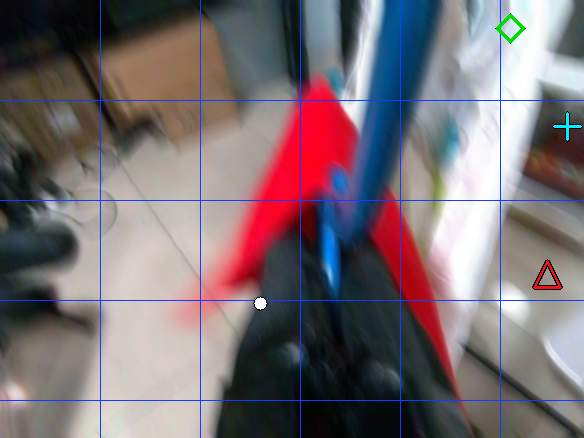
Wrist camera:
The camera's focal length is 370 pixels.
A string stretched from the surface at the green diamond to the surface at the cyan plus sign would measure 770 mm.
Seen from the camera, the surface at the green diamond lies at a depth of 302 mm.
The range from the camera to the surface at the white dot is 66 mm.
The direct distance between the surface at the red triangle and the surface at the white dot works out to 1127 mm.
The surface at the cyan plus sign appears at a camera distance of 892 mm.
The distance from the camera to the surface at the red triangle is 957 mm.
